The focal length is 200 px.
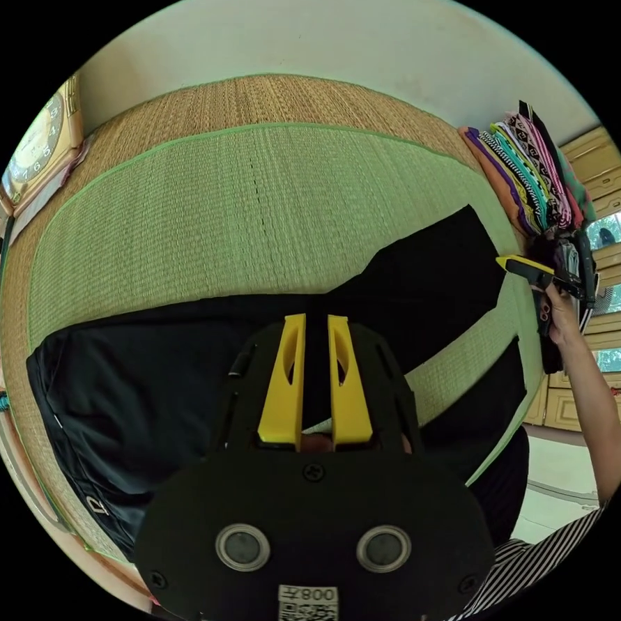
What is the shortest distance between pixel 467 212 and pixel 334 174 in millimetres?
292

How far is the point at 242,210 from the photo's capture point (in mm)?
195

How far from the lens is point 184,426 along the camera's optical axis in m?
0.16

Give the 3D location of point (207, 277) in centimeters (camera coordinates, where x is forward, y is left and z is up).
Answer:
(17.7, 10.2, 3.3)

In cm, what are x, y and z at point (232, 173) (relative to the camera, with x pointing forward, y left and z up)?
(19.9, 9.7, 17.1)

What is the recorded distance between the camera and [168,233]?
0.17 meters

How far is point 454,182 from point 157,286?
56.6cm

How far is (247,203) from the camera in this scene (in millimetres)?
198

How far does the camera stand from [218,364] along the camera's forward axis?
17.4 centimetres

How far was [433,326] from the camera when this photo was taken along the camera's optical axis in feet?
0.73

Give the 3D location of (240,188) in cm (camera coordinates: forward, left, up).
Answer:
(19.9, 8.3, 14.5)

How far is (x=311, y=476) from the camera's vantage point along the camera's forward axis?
0.04 metres

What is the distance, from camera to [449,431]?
0.20 m

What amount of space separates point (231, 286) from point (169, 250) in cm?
8.5

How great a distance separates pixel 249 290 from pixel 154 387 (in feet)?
0.46

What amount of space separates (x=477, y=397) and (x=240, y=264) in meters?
0.39

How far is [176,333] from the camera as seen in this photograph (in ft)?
0.53

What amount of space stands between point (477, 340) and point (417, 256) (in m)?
0.18
